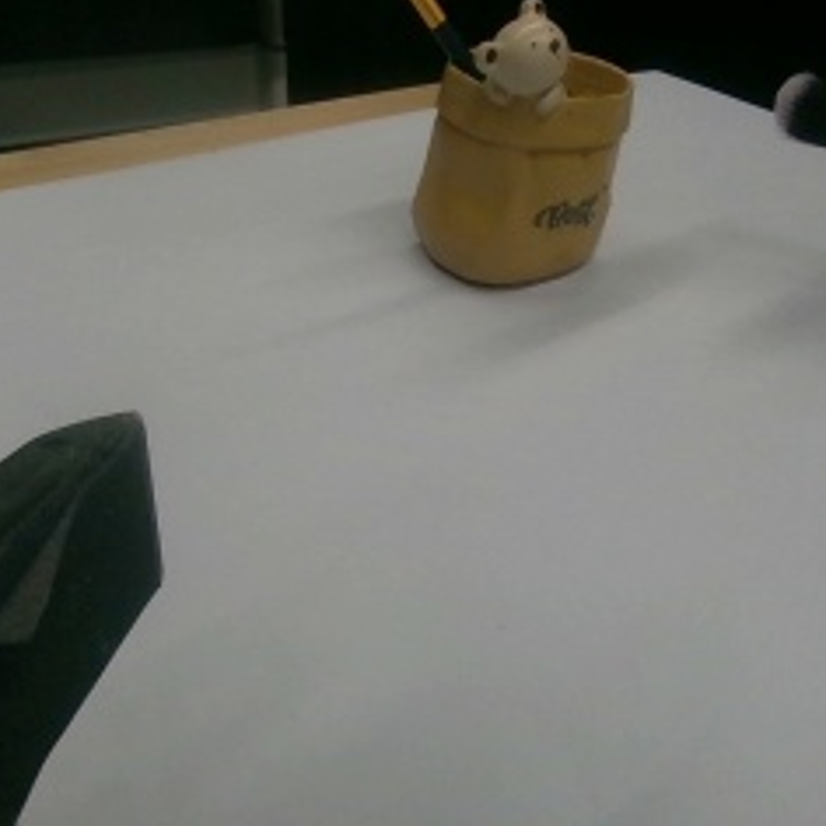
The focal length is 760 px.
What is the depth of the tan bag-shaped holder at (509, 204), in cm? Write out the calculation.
Actual size ≈ 7.5 cm
Edges: (429, 147), (610, 186)
Apparent size = √((610 − 429)² + (186 − 147)²) = 185 px
Depth = focal length × actual size / apparent size = 760 × 7.5 / 185 = 30.8 cm
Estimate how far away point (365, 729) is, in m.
0.165
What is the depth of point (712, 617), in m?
0.197
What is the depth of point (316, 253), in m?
0.328
